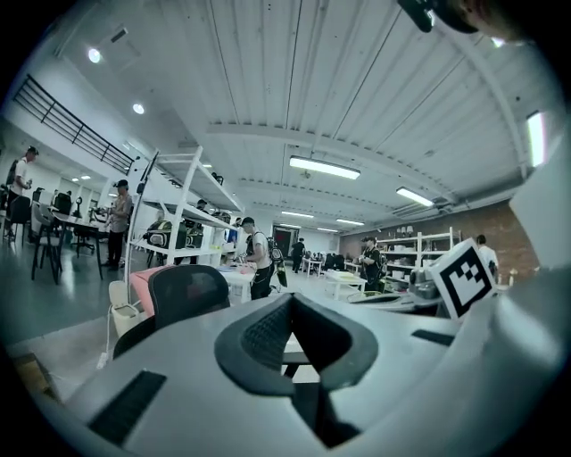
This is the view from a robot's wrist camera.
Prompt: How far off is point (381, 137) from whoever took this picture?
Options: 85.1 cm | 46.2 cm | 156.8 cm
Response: 156.8 cm

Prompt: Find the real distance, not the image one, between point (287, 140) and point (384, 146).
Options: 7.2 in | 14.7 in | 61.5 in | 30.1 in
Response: 61.5 in

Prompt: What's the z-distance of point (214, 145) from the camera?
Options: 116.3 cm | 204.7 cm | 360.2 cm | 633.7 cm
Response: 204.7 cm

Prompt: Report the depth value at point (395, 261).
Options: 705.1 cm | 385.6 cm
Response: 385.6 cm

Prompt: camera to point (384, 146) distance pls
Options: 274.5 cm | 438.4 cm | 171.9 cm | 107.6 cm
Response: 171.9 cm

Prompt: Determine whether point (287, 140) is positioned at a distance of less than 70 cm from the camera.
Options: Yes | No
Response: No

